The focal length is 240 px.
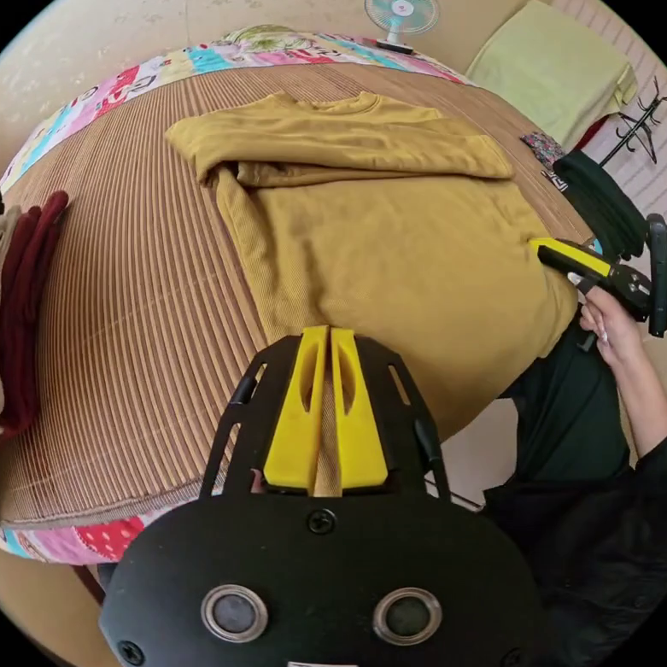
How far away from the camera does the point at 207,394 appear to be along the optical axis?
0.491ft

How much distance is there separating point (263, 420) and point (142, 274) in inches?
7.73

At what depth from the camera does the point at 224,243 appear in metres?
0.190

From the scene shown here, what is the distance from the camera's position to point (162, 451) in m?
0.132

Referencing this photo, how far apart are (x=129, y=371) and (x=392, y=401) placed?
0.623ft

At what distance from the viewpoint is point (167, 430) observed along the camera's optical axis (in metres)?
0.137

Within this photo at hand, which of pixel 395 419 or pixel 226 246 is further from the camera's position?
pixel 226 246

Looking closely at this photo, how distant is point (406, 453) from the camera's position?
0.220 ft

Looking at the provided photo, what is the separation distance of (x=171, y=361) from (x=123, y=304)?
78 millimetres

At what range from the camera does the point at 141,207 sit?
0.194 metres

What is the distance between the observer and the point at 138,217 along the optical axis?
19.0 centimetres

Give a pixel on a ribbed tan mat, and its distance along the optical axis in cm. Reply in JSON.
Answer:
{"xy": [132, 275], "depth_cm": 17.0}

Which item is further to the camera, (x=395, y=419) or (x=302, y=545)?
(x=395, y=419)

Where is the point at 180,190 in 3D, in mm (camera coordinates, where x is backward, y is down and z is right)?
(-205, -158, -168)

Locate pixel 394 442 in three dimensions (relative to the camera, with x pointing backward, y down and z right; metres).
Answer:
(-0.070, 0.034, 0.019)

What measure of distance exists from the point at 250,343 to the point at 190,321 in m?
0.052

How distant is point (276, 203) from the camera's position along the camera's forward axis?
0.631ft

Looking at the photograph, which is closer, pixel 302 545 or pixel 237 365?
pixel 302 545
